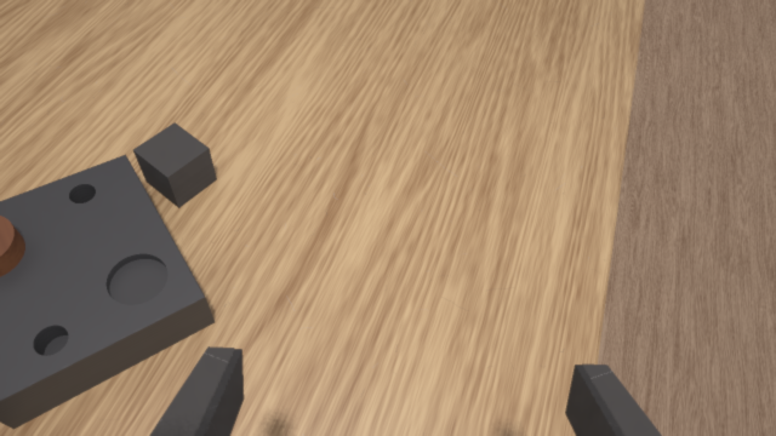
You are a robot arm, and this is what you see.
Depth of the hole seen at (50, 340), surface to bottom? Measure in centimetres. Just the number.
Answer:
1.1
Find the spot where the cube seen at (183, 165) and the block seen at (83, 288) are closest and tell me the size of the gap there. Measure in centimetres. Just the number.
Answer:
0.4
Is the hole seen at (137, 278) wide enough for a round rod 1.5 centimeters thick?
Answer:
Yes.
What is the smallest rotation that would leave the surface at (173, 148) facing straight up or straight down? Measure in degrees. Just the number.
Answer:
0
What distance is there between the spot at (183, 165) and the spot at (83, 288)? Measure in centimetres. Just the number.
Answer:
7.6
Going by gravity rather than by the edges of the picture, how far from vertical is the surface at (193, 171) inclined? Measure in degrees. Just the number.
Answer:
0
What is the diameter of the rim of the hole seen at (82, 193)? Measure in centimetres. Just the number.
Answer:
1.2
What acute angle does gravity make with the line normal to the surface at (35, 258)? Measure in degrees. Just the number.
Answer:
0
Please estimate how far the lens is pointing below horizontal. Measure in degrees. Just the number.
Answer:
55
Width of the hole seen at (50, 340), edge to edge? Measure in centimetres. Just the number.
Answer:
1.3
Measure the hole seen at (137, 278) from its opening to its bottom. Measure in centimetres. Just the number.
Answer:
0.5
